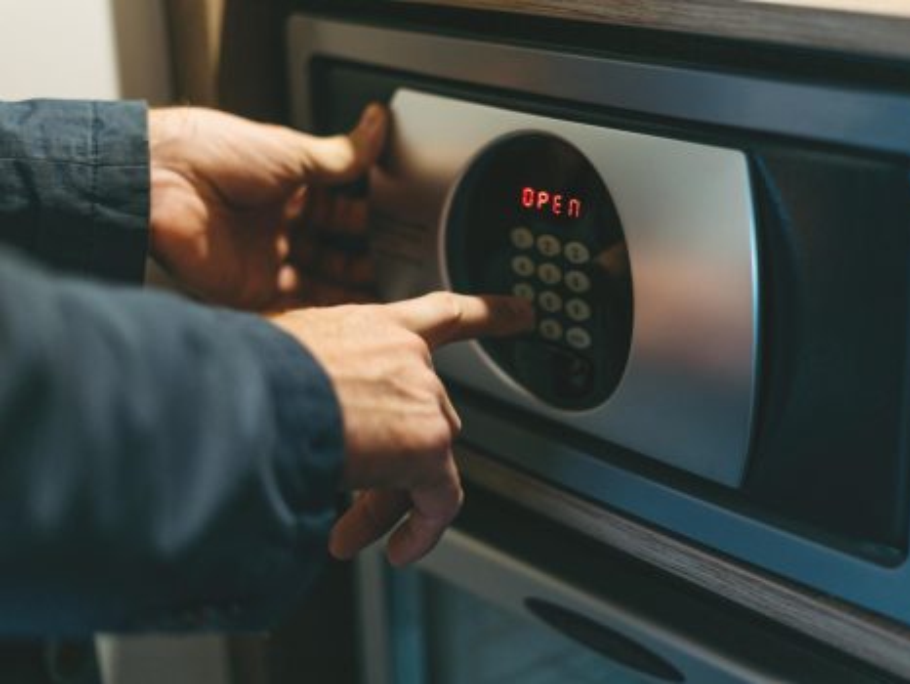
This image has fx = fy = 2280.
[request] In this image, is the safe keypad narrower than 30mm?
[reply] No.
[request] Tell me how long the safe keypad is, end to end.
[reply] End to end, the safe keypad spans about 70mm.
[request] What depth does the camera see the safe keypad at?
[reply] Relative to the camera, the safe keypad sits at a depth of 1156mm.
